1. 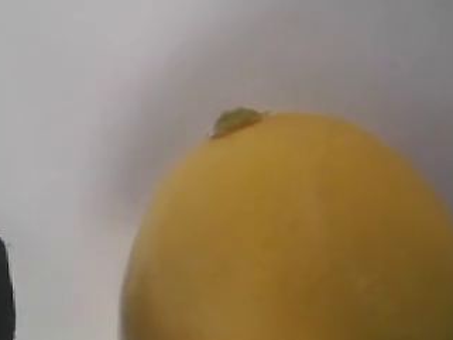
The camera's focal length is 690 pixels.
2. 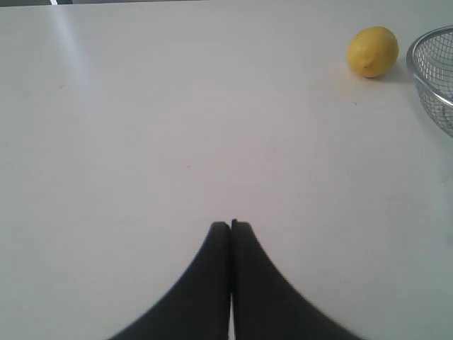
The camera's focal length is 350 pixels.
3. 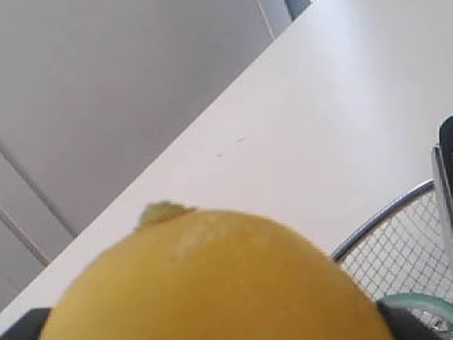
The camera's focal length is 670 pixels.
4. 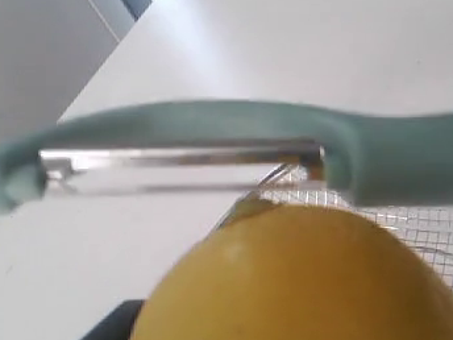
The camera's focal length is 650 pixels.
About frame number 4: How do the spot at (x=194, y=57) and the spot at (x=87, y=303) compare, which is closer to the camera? The spot at (x=87, y=303)
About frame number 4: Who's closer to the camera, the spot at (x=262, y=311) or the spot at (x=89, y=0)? The spot at (x=262, y=311)
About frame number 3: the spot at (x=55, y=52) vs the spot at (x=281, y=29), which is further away The spot at (x=281, y=29)
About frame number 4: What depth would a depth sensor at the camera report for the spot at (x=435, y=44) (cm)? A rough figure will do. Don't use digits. Forty-six centimetres
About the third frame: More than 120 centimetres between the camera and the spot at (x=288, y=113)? Nope
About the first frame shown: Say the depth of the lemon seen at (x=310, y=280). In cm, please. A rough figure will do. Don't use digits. Nine centimetres
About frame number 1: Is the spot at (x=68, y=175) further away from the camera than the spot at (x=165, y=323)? Yep
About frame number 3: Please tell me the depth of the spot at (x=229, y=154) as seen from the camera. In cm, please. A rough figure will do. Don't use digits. Sixty-one centimetres
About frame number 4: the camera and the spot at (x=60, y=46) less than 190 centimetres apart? Yep
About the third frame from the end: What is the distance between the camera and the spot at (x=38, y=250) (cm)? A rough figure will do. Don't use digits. Twenty-five centimetres
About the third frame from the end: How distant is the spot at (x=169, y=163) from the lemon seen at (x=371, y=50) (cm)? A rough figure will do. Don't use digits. Twenty-four centimetres
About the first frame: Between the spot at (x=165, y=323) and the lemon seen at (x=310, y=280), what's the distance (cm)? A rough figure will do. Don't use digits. Two centimetres
